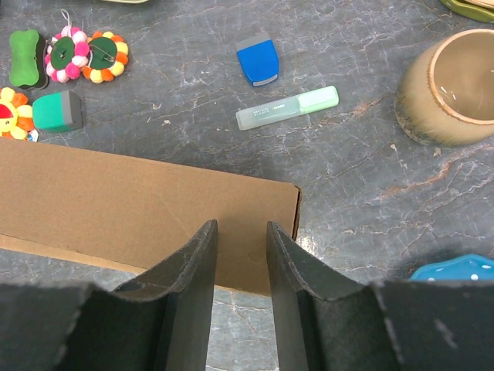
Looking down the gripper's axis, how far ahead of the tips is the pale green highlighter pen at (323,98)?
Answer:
~8.3 inches
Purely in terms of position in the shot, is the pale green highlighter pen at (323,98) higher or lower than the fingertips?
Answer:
higher
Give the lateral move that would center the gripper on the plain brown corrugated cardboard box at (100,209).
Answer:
left: 2.9 inches
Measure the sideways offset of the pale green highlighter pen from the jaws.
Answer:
right: 3.5 inches
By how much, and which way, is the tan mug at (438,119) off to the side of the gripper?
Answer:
right: 6.8 inches
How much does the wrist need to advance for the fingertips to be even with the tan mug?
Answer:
~5.2 inches
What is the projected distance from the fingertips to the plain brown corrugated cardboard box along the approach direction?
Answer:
~0.4 inches
